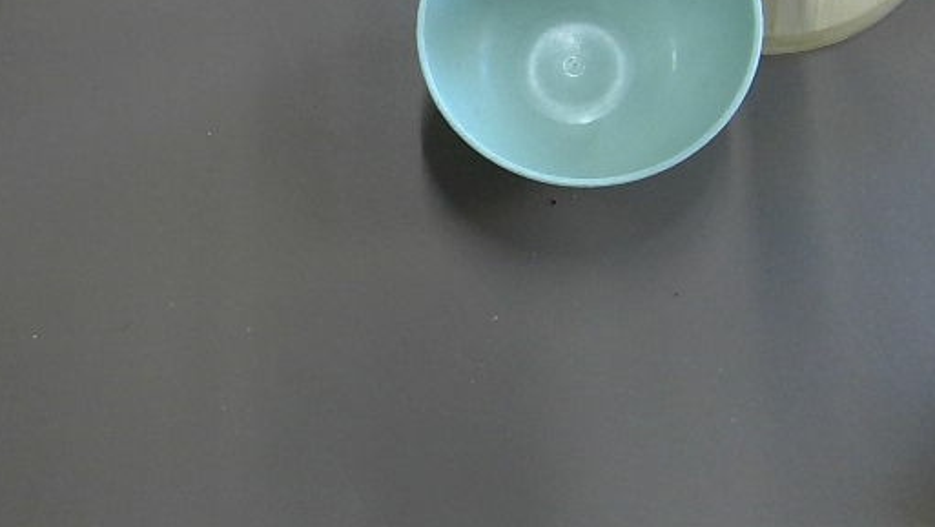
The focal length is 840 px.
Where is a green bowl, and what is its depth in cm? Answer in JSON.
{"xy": [591, 15], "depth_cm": 38.5}
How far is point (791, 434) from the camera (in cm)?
34.5
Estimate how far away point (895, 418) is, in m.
0.34
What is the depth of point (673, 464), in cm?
35.1
